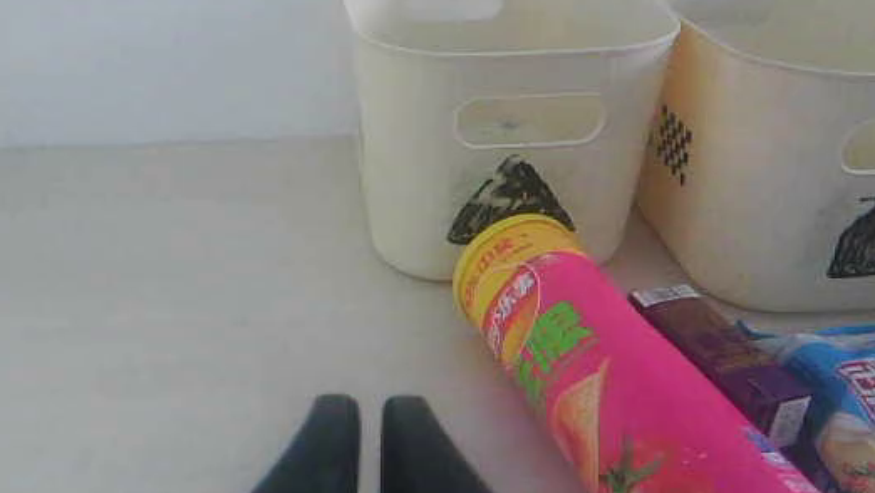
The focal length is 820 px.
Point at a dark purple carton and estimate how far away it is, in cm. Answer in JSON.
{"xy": [730, 369], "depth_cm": 33.1}
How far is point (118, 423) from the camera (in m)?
0.396
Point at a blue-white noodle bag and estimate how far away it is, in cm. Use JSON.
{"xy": [872, 451], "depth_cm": 30.3}
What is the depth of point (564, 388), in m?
0.345
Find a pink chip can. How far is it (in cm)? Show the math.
Position in the image: (654, 445)
Edge pixels: (586, 484), (701, 374)
Size in pixels = sqrt((701 - 586)^2 + (484 - 374)^2) = 159 px
Real size ≈ 6.2 cm
Depth = focal length * real size / size in pixels = 820 * 6.2 / 159 = 32.0 cm
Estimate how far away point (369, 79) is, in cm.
43.4
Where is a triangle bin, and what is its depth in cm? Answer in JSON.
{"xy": [495, 116], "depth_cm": 47.0}
